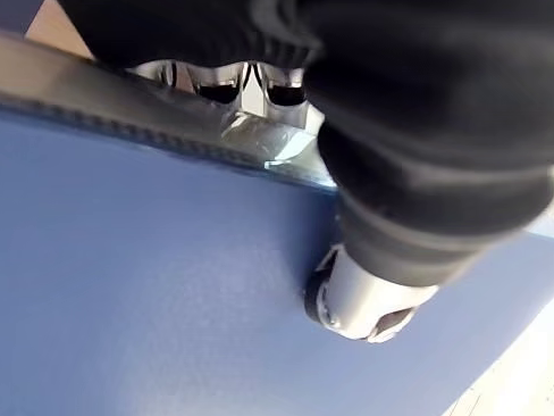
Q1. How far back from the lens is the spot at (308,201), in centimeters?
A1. 9.4 centimeters

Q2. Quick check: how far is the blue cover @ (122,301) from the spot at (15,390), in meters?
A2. 0.044 meters

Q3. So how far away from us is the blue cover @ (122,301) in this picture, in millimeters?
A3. 89 millimeters

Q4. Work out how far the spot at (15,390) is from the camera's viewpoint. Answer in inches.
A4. 3.6 inches

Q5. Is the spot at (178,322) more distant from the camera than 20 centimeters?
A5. No

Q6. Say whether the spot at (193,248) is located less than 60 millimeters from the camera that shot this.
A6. No

